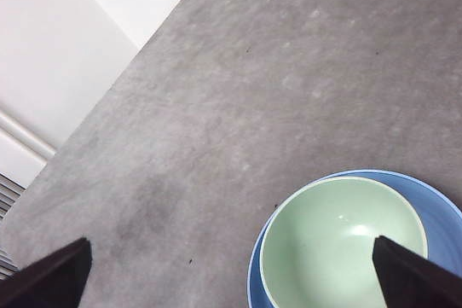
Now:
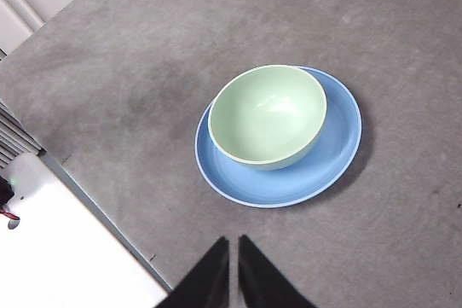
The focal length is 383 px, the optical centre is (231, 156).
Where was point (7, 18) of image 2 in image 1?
[32, 163]
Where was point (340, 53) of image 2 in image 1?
[317, 130]
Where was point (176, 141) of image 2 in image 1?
[165, 264]
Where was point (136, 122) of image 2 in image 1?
[125, 250]
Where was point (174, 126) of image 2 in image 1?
[161, 247]
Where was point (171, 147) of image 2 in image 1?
[160, 272]
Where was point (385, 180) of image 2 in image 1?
hidden
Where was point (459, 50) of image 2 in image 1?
[443, 97]
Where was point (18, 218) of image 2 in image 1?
out of view
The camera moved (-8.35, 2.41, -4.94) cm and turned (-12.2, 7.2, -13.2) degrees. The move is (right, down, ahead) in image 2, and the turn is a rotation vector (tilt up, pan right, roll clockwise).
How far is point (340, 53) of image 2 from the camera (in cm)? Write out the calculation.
In image 1: (317, 130)
Lens distortion: small
With the camera's turn undone = (317, 130) rotated by (12.2, -7.2, 13.2) degrees = (283, 63)
Shift in x = 283 − 340 = -57 px
Pixels from centre = 283 − 231 = 52 px
Depth = (focal length × move right − pixels from centre × move ahead) / shift = (383 × (-8.35) − 52 × (-4.94)) / (-57) = (-3198.05 − (-256.88)) / (-57) = -2941.17 / (-57) = 51.6 cm
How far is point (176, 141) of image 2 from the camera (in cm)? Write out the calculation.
In image 1: (165, 264)
Lens distortion: small
With the camera's turn undone = (165, 264) rotated by (12.2, -7.2, 13.2) degrees = (103, 159)
Shift in x = 103 − 176 = -73 px
Pixels from centre = 103 − 231 = -128 px
Depth = (focal length × move right − pixels from centre × move ahead) / shift = (383 × (-8.35) − (-128) × (-4.94)) / (-73) = (-3198.05 − 632.32) / (-73) = -3830.37 / (-73) = 52.5 cm
